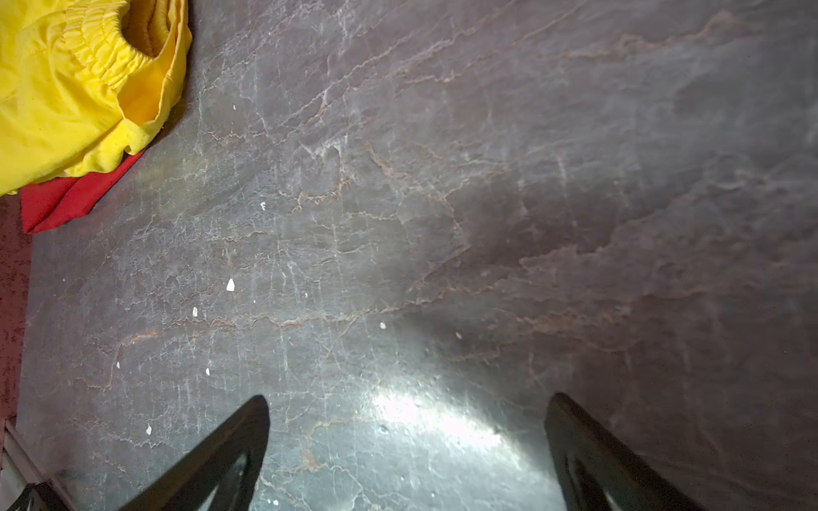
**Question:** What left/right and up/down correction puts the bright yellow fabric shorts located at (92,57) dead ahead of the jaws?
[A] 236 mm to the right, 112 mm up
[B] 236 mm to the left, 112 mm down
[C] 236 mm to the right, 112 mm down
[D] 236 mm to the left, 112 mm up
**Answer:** D

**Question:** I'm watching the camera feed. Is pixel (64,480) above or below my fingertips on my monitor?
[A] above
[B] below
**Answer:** B

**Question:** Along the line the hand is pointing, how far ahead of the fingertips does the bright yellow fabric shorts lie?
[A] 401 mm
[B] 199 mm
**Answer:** B

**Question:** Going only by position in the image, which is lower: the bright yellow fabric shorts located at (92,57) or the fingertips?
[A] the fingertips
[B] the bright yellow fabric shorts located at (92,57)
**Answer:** A

